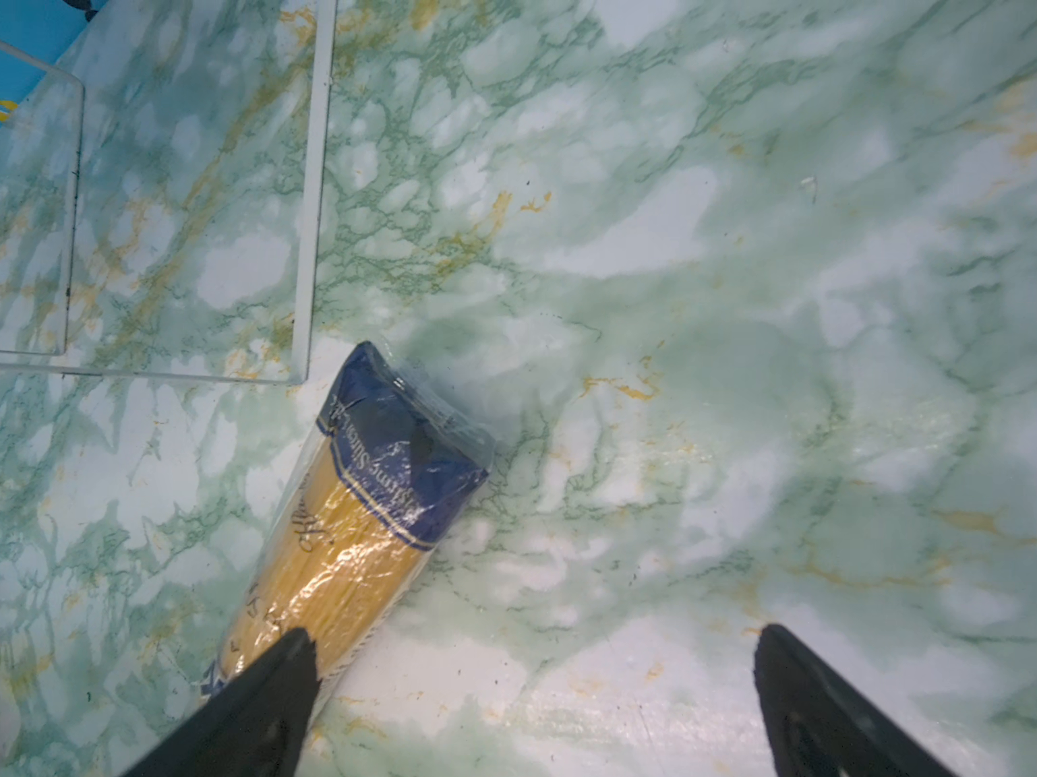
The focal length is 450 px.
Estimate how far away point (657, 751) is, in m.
0.153
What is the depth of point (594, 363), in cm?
16.8
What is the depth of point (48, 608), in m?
0.356
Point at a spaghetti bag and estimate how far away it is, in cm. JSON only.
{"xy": [391, 461], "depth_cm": 14.2}
